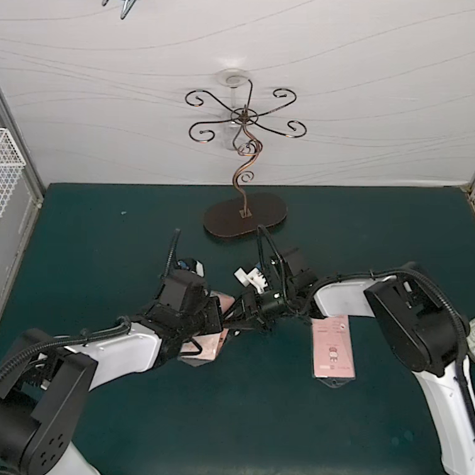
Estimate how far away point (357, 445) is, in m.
0.829
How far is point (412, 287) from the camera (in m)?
0.665
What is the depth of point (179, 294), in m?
0.737
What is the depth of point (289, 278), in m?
0.876
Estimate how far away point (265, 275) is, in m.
0.988
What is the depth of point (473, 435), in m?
0.632
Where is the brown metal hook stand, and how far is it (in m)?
(255, 214), 1.168 m
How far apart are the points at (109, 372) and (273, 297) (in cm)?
42.4
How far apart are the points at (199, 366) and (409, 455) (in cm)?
41.4
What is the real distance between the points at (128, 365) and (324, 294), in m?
0.346
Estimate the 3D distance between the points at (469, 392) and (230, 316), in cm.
48.3
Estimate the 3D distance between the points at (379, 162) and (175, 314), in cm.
73.9
